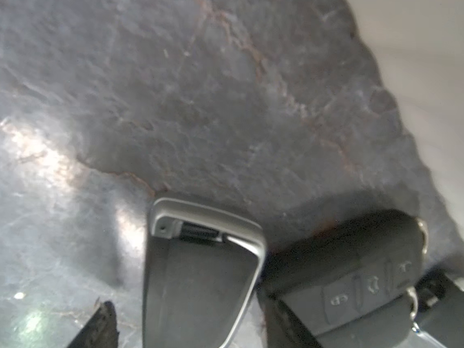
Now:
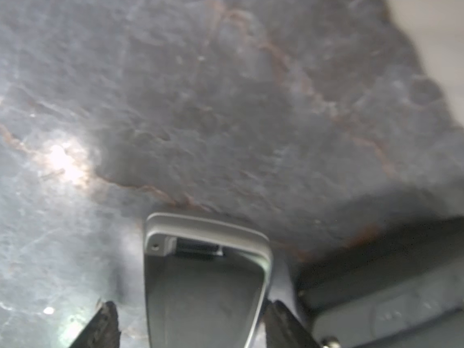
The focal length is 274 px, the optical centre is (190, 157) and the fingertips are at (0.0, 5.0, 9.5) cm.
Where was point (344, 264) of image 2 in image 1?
[304, 253]
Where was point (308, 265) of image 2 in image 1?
[273, 254]
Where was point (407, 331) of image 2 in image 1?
[359, 317]
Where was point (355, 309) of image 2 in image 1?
[308, 293]
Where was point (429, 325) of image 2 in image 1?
[377, 311]
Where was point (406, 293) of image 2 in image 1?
[352, 279]
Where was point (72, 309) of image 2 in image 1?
[44, 294]
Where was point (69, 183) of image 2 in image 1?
[49, 166]
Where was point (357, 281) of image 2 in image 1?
[314, 269]
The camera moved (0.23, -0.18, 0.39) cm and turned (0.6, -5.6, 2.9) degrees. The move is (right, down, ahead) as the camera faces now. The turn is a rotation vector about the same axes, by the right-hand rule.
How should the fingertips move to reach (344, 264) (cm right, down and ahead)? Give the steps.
In image 1: (304, 253)
Lens distortion: small
Corrected for the turn = (304, 253) rotated by (-0.6, 5.6, -2.9) degrees = (343, 254)
Disparity in y = 254 - 264 = -10 px
Pixels from centre = 254 - 157 = 97 px
Depth = (focal length * move down - pixels from centre * move ahead) / disparity = (274 * (-0.18) - 97 * 0.39) / (-10) = (-49.32 - 37.83) / (-10) = -87.15 / (-10) = 8.7 cm
Right of the camera ≈ 4.9 cm
Down from the camera ≈ 3.2 cm
Offset = (right, down, depth) - fingertips = (4.9, 3.2, 8.7) - (0.0, 5.0, 9.5) = (4.9, -1.8, -0.8) cm
Between the fingers? no
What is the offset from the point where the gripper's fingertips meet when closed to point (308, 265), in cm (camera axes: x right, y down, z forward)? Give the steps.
In image 1: (273, 254)
Lens distortion: small
Corrected for the turn = (273, 254) rotated by (-0.6, 5.6, -2.9) degrees = (309, 256)
Disparity in y = 256 - 265 = -9 px, too small to triangulate
Depth ≈ 10.0 cm
Right of the camera ≈ 4.3 cm
Down from the camera ≈ 3.7 cm
Offset = (right, down, depth) - fingertips = (4.3, 3.7, 10.0) - (0.0, 5.0, 9.5) = (4.3, -1.3, 0.5) cm
Between the fingers? maybe
